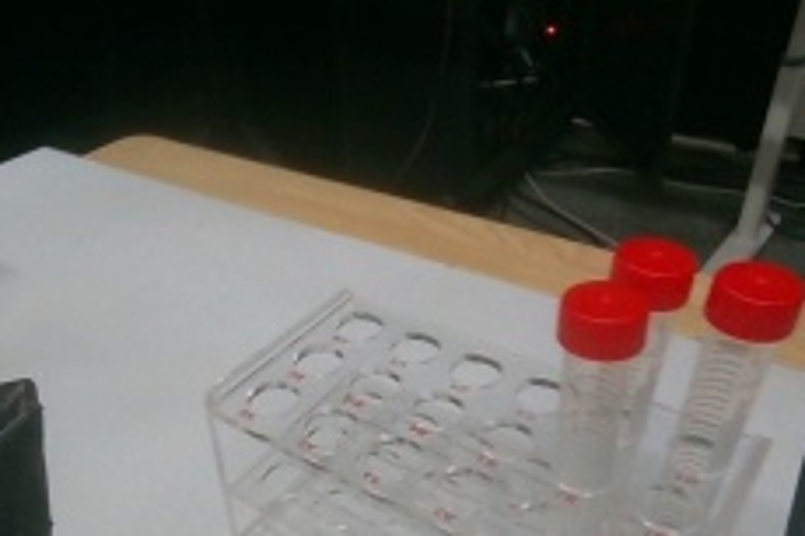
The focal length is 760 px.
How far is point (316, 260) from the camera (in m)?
0.46
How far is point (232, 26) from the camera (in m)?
1.53
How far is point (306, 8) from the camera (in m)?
1.47
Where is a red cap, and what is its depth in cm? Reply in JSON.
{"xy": [603, 306], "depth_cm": 17.8}
